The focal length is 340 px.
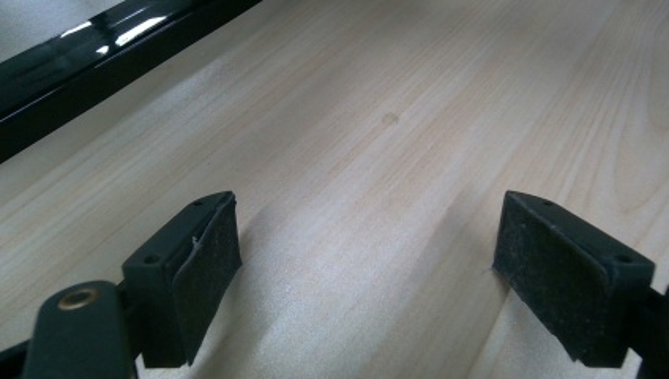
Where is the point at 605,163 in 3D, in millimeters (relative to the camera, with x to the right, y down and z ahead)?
(95, -9, 119)

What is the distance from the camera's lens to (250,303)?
98mm

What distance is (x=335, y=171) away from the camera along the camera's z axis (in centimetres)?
11.9

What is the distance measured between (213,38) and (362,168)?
9.3 cm

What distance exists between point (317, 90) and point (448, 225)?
73 millimetres

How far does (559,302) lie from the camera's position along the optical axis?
6.6 centimetres

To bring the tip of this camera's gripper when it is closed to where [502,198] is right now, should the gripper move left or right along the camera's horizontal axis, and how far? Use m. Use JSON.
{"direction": "right", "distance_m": 0.046}

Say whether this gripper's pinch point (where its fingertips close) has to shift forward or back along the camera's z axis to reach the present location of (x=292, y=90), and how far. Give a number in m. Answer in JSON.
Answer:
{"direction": "forward", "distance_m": 0.024}

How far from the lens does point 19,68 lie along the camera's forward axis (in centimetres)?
12.4

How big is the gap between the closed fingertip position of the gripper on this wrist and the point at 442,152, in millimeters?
37

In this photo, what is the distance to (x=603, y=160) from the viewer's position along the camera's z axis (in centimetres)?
12.0

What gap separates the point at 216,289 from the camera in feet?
0.260

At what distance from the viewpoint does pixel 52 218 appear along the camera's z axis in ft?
0.363

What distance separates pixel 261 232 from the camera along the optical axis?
10.9 cm

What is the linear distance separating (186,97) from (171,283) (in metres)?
0.097

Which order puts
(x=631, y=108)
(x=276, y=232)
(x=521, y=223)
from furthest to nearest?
(x=631, y=108) → (x=276, y=232) → (x=521, y=223)

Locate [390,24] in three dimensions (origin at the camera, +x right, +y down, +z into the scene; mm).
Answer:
(26, -77, 158)

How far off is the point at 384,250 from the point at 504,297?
36 mm

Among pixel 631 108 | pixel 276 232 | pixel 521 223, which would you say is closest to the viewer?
pixel 521 223

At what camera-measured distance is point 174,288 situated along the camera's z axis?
0.061 m

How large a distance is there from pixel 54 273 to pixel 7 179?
0.141ft

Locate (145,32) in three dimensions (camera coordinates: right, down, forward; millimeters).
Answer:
(-76, -64, 137)

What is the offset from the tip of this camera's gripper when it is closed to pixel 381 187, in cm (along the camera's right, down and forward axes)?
(0.6, -0.8, 0.2)

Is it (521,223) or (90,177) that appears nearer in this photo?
(521,223)

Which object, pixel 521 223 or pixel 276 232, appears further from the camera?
pixel 276 232

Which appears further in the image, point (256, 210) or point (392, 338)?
point (256, 210)

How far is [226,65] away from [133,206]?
6.9 cm
